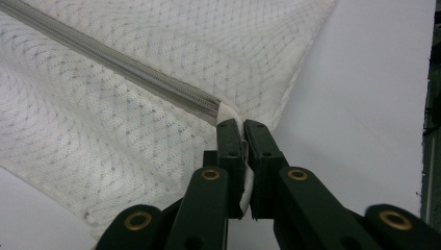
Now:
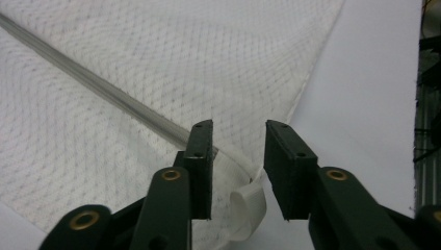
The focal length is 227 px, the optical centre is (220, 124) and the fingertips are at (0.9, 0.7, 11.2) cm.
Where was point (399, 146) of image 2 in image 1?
[408, 128]
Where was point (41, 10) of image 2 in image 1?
out of view
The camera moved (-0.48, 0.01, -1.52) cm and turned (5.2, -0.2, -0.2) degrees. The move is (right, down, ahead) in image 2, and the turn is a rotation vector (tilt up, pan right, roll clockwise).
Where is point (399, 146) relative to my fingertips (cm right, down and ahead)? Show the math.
Match in image 1: (408, 128)
Lens distortion: small
With the camera's turn undone = (408, 128) rotated by (-5.2, 0.2, 0.2) degrees = (410, 149)
Disparity in x = 410 - 399 = 11 px
Pixels from centre = 410 - 220 = 190 px
Depth = (focal length * move right - pixels from centre * move ahead) / disparity = (227 * (-0.48) - 190 * (-1.52)) / 11 = (-108.96 - (-288.8)) / 11 = 179.84 / 11 = 16.3 cm
Right of the camera ≈ 13.1 cm
Down from the camera ≈ 1.6 cm
From the fingertips = (right, down, depth) - fingertips = (13.1, 1.6, 16.3) - (0.9, 0.7, 11.2) = (12.2, 0.9, 5.1) cm
Between the fingers? no
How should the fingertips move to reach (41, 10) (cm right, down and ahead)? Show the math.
Match in image 1: out of view, so can't triangulate
Depth by eye ≈ 18.2 cm
Right of the camera ≈ -14.5 cm
Down from the camera ≈ -9.2 cm
From the fingertips = (right, down, depth) - fingertips = (-14.5, -9.2, 18.2) - (0.9, 0.7, 11.2) = (-15.4, -9.9, 7.0) cm
Between the fingers? no
